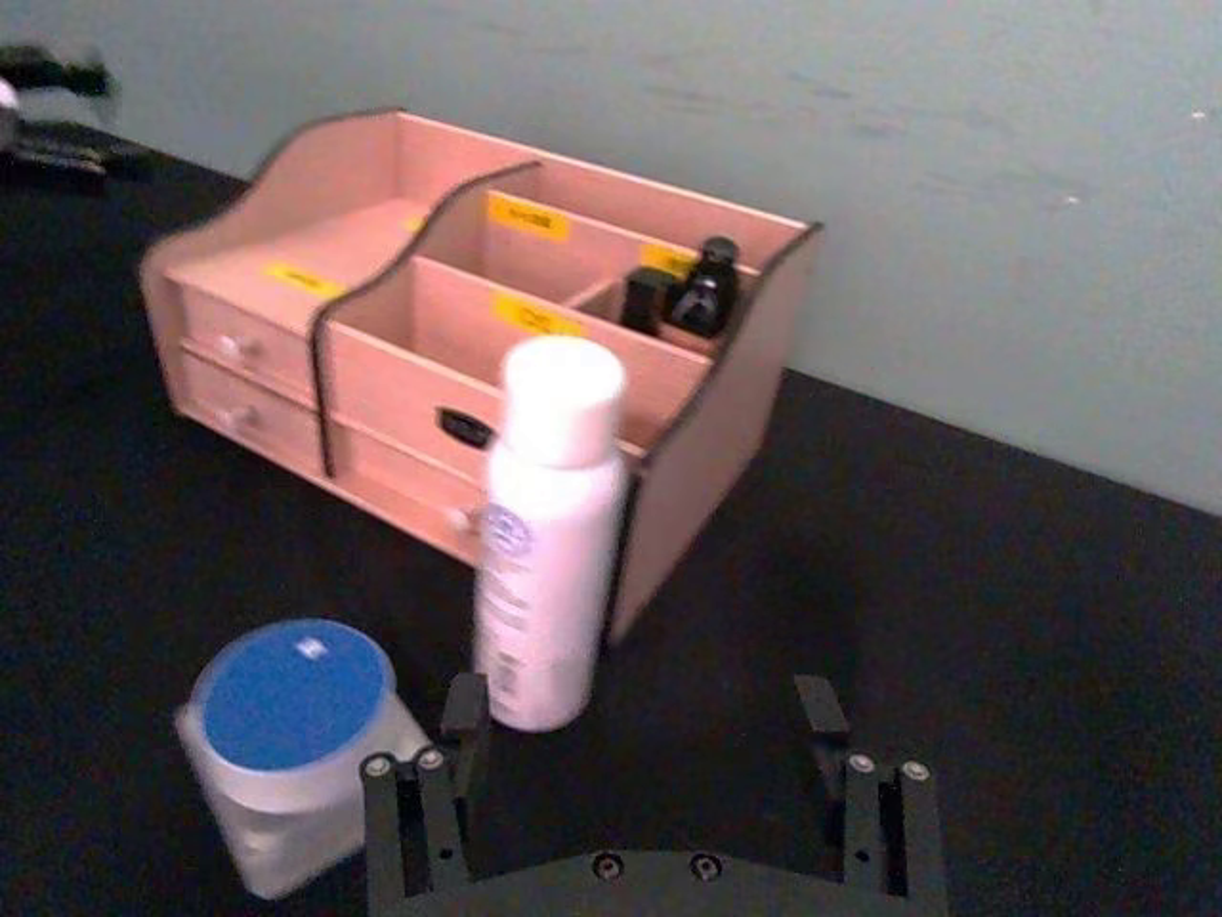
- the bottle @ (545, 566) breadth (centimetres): 4.4
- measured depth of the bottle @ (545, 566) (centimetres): 23.1
